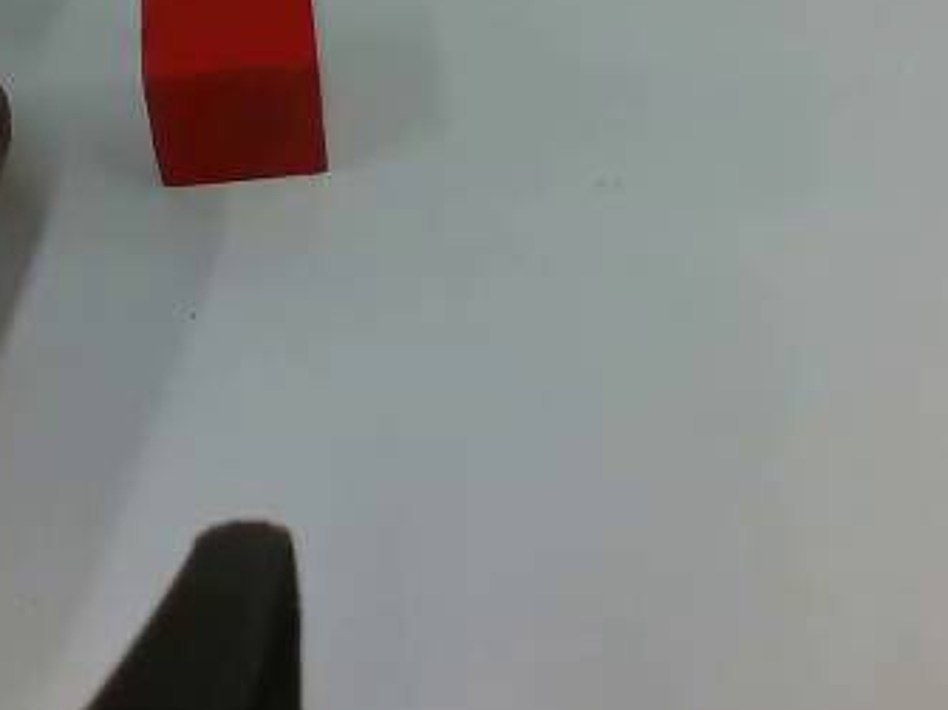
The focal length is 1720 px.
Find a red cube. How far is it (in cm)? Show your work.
Pixel: (227, 12)
Edge pixels: (145, 71), (314, 55)
Apparent size = sqrt((314 - 145)^2 + (71 - 55)^2) = 170 px
True size ≈ 4.6 cm
Distance = focal length * true size / apparent size = 1720 * 4.6 / 170 = 46.5 cm
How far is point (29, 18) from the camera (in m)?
0.545
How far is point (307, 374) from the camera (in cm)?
45.4
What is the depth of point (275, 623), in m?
0.099
